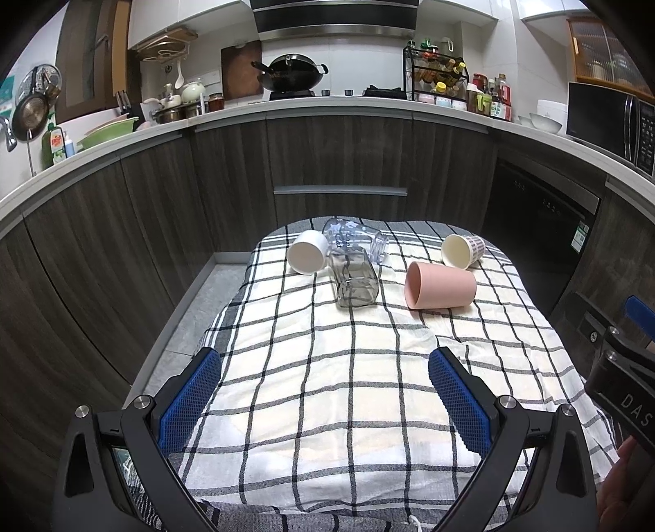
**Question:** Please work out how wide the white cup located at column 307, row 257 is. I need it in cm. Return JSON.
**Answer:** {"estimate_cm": 7.1}

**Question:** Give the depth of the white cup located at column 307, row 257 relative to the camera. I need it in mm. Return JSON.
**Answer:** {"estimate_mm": 448}

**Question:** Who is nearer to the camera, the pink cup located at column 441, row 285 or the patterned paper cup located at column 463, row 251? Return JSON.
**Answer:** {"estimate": "pink cup"}

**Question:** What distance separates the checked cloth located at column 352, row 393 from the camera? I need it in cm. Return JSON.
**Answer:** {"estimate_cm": 27.8}

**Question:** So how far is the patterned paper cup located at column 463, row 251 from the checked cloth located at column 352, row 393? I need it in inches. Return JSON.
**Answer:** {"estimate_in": 13.7}

